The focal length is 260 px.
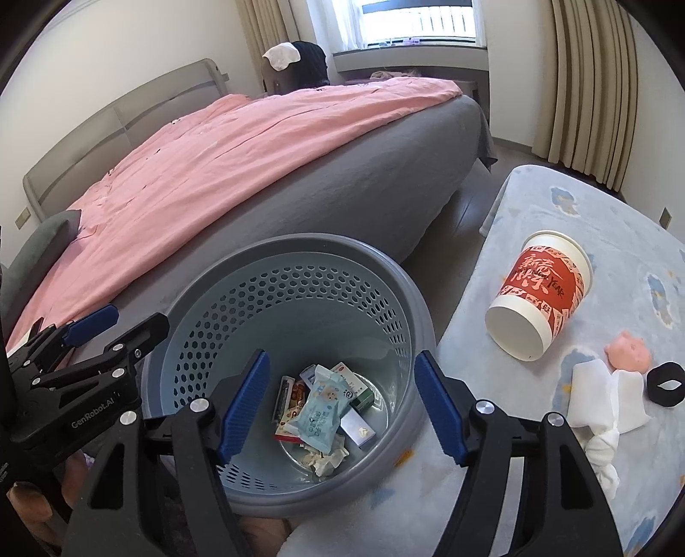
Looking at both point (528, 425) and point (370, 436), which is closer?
point (528, 425)

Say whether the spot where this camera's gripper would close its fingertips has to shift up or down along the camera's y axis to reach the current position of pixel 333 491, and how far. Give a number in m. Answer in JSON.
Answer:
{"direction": "down", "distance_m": 0.077}

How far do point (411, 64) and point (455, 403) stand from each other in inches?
95.18

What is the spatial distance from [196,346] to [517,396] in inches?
12.56

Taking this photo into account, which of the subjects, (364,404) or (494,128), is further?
(494,128)

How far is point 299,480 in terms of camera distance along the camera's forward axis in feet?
0.964

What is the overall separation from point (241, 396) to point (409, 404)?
0.101 metres

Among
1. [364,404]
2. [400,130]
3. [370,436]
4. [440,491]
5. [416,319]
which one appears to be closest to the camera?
[440,491]

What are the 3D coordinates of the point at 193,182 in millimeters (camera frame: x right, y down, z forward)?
(-229, -159, 332)

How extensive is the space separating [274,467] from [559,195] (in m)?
0.588

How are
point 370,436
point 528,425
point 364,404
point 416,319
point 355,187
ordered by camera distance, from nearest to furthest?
point 528,425 < point 416,319 < point 370,436 < point 364,404 < point 355,187

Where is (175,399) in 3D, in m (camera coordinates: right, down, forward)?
(-0.168, 0.113, 0.207)

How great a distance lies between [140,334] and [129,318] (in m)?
0.180

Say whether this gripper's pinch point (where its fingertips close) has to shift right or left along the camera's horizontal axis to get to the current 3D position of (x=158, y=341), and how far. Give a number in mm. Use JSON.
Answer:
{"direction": "left", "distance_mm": 119}

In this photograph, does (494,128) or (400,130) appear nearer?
(400,130)

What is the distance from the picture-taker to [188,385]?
0.239 metres

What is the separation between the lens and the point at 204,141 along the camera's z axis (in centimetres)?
47.4

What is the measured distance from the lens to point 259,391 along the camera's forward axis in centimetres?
9.8

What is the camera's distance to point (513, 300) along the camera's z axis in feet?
0.466

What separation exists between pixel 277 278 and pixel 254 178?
151 mm

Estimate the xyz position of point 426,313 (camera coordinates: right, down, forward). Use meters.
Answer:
(0.060, 0.019, 0.184)

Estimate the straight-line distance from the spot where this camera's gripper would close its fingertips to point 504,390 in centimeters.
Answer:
12.1

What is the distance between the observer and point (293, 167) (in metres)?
0.359

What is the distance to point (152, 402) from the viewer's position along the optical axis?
170 millimetres

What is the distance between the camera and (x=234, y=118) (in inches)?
33.05

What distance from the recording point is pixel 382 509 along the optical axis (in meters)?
0.116

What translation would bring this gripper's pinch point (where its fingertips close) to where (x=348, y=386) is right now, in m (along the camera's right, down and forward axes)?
(0.007, 0.106, 0.229)
